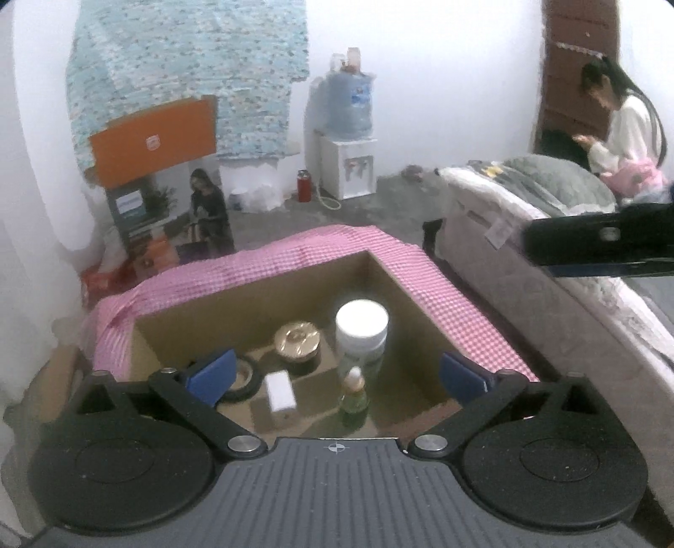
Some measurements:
Which has more distance from the camera: the point at x=217, y=278 or the point at x=304, y=139? Return JSON.
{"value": "point at x=304, y=139"}
Tell me how far it is between the point at x=198, y=180 and the point at x=485, y=404. (Unit: m) Return JSON.
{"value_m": 1.172}
The point at x=217, y=278 from the point at x=371, y=197, distance (m)? Return JSON.
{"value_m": 1.486}
Find the depth of the point at x=198, y=180. (Unit: m) Return JSON.
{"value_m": 1.031}
Where along the depth axis is the point at x=371, y=197, counting from the camera (m)? Return JSON.
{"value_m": 1.859}
